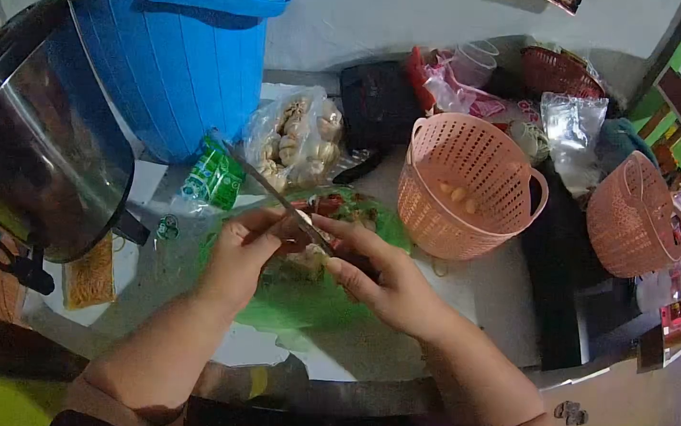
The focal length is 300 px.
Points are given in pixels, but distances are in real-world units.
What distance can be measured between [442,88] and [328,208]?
0.849 feet

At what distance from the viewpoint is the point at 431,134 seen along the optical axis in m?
0.386

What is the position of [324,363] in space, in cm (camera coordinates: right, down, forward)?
(-1.8, 17.3, 31.0)

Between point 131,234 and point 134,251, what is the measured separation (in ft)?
0.083

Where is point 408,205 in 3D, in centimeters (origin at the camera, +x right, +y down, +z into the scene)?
(8.3, -0.9, 35.0)

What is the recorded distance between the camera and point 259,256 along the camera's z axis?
0.873 ft

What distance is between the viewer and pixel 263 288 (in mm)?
340

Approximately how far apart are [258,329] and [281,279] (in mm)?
68

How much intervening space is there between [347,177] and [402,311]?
0.244 meters

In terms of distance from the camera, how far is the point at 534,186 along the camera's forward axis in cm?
32.5

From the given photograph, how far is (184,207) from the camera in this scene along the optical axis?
1.215 feet

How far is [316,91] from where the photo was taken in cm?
43.1

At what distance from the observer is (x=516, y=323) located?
35.1 centimetres

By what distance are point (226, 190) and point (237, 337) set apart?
0.195 meters

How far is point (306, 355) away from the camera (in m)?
0.314

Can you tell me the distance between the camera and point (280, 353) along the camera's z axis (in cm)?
31.1

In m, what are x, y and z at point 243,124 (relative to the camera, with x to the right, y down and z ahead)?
(-0.141, -0.129, 0.402)
